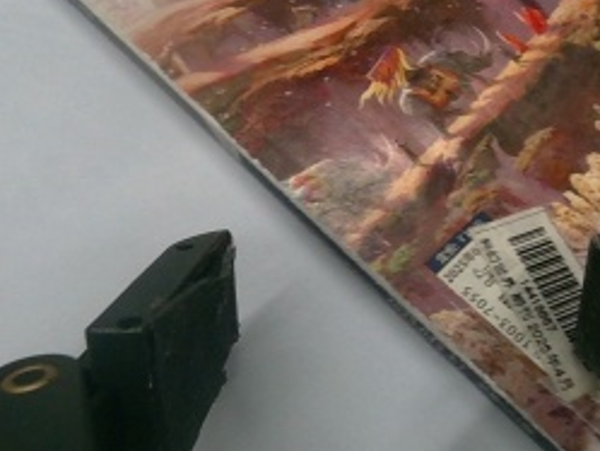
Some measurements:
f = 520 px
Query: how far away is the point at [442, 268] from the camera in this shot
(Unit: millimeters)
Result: Approximately 107 millimeters
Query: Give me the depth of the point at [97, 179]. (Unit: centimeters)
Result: Approximately 13.0 centimeters
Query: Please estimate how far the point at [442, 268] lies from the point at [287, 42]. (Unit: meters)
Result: Approximately 0.075 meters
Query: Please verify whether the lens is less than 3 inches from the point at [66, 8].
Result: No
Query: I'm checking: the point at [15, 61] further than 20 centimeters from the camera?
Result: No
